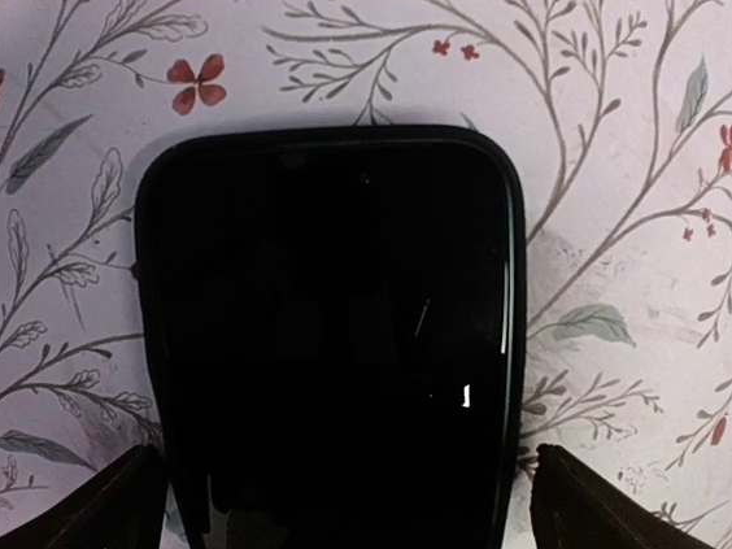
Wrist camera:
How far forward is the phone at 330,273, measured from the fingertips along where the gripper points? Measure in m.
0.009 m
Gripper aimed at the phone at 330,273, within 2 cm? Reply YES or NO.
NO
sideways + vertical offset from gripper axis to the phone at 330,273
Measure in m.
left: 0.003 m; up: 0.049 m
